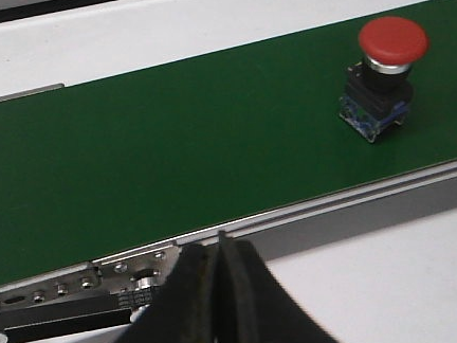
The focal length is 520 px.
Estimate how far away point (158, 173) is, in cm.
34.6
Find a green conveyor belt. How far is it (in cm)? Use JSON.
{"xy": [123, 162], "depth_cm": 35.2}
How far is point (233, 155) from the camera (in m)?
0.350
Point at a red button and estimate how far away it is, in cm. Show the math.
Pixel: (394, 40)
Edge pixels: (359, 40), (427, 40)
Size in the image = 427 - 359 = 68 px
Real size ≈ 3.6 cm
Distance from the camera = focal length × real size / size in the image = 520 × 3.6 / 68 = 27.5 cm
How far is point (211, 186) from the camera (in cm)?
33.6
